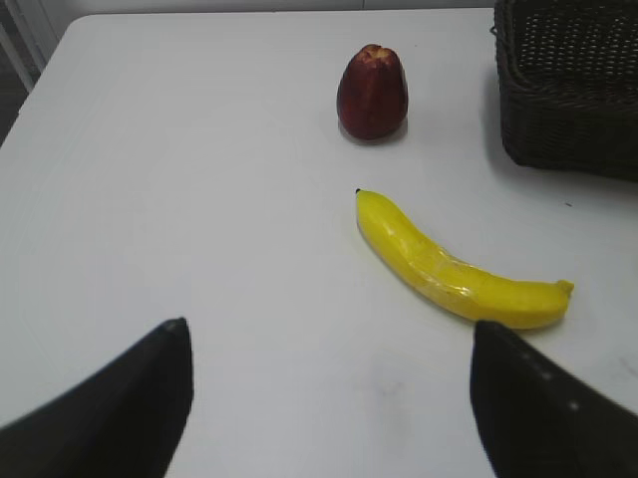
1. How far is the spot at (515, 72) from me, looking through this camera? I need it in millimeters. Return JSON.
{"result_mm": 418}
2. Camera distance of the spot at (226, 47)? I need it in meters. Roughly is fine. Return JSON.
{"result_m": 0.60}
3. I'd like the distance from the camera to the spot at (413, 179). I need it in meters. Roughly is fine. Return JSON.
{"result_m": 0.46}
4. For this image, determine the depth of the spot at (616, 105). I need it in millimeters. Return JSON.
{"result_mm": 395}
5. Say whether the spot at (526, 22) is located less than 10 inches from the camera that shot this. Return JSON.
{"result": false}
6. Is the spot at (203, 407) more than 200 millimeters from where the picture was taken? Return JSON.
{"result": true}
